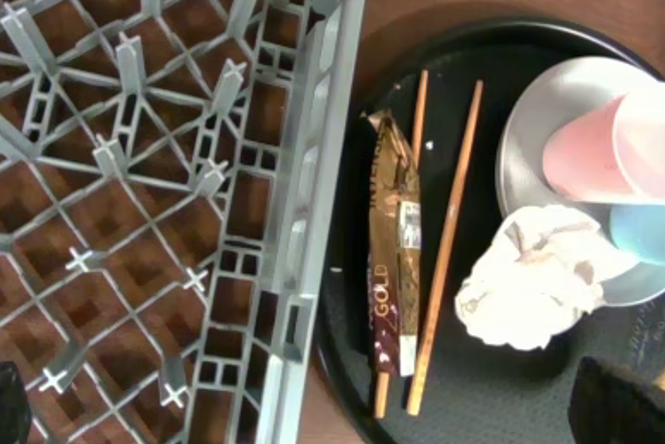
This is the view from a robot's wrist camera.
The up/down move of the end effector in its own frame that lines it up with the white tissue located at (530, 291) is 5.5 inches down.
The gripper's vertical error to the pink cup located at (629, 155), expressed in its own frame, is 2.2 inches down.
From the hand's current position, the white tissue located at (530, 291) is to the right.
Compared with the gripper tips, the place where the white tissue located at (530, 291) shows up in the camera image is higher.
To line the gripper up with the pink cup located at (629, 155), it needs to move 7.8 inches to the right.
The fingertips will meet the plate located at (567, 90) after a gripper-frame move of 7.8 inches to the right, 1.7 inches down and 13.3 inches forward.
